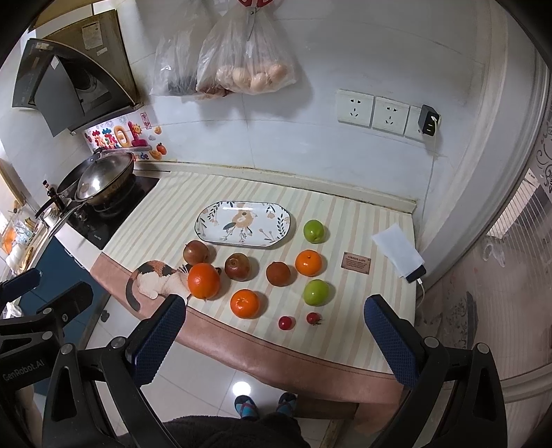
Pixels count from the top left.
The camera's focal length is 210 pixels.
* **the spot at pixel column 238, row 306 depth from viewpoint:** 418 mm.
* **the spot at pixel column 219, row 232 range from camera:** 605 mm.
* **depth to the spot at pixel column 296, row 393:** 355 mm.
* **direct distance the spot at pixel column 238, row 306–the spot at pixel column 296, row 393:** 237 mm.
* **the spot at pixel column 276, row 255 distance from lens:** 550 mm.
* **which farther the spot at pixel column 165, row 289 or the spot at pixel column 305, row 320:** The spot at pixel column 165, row 289.
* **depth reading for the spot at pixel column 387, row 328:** 81 mm.
